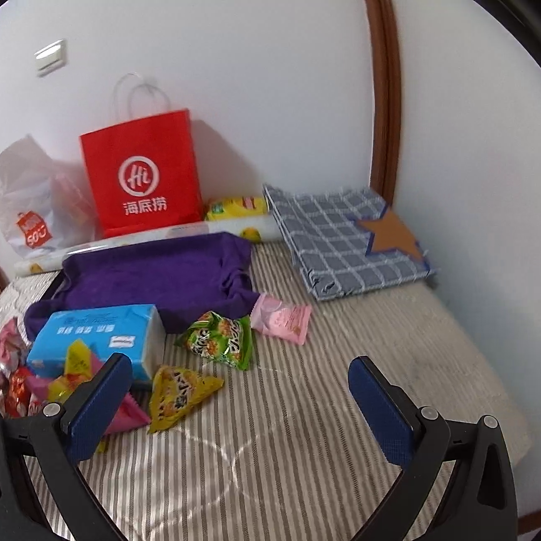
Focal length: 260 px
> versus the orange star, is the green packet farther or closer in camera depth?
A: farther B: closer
B
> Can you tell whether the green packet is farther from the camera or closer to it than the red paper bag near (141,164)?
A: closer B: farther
A
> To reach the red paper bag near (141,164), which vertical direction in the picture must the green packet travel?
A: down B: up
B
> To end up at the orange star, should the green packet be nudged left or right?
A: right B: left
A
